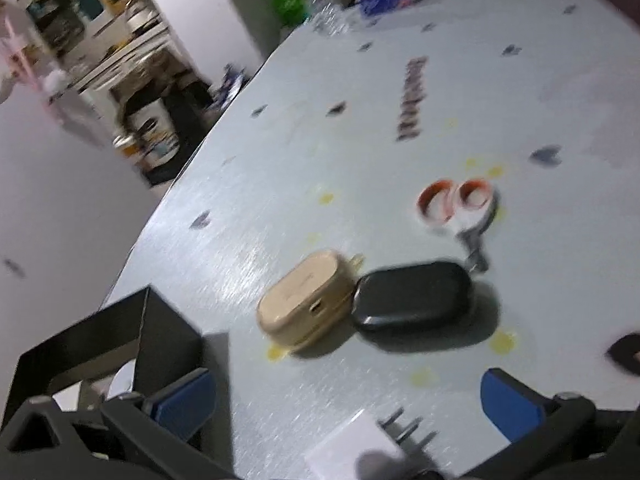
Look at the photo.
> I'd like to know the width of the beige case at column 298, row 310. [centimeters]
4.5 cm.
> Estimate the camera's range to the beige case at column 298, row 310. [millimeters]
252 mm.
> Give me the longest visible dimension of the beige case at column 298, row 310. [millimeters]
67 mm.
